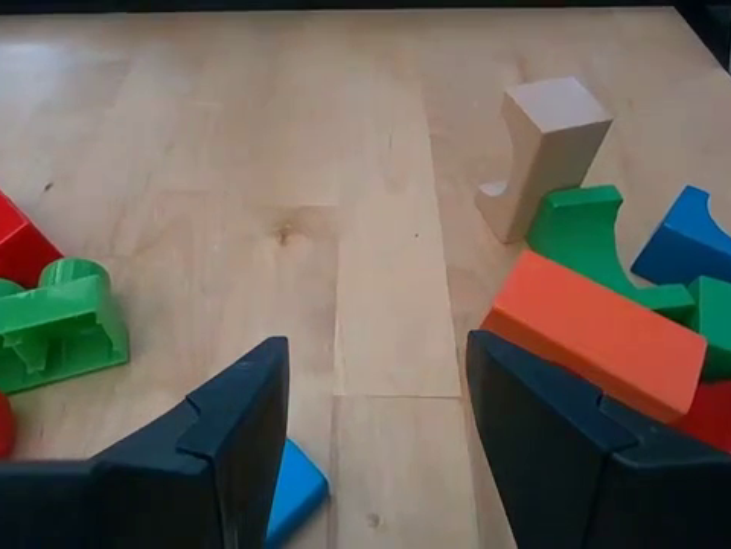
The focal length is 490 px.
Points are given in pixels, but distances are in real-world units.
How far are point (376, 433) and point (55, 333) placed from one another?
0.120 m

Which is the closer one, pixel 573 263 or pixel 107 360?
pixel 107 360

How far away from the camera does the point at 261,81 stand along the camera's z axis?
0.304m

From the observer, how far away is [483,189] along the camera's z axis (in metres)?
0.235

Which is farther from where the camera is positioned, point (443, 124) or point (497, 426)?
point (443, 124)

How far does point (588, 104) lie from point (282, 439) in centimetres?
16.8

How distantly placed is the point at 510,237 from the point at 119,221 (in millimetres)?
182

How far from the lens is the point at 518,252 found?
0.224 m

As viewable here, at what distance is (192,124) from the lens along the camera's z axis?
0.905 ft

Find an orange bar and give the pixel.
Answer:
(596, 330)

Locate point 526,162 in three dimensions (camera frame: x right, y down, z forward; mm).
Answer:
(61, -43, 196)

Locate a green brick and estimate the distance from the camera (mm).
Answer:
(15, 324), 158 mm

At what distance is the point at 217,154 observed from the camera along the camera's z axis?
0.260 m

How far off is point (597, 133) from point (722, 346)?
0.083 m

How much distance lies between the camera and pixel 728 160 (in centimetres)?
26.7

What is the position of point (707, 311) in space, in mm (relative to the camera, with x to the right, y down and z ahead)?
(112, 12, 170)

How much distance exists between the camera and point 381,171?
0.836 feet

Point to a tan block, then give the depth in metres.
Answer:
(549, 145), 0.187 metres

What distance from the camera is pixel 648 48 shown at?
336 mm

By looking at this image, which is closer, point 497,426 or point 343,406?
point 497,426
